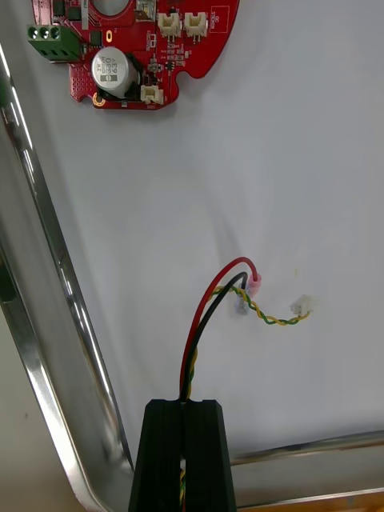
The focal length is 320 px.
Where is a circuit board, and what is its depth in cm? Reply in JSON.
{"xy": [171, 60], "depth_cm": 13.2}
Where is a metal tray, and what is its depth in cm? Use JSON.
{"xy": [48, 344], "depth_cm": 15.5}
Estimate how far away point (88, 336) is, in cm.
17.8
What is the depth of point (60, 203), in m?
0.16
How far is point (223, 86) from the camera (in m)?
0.14
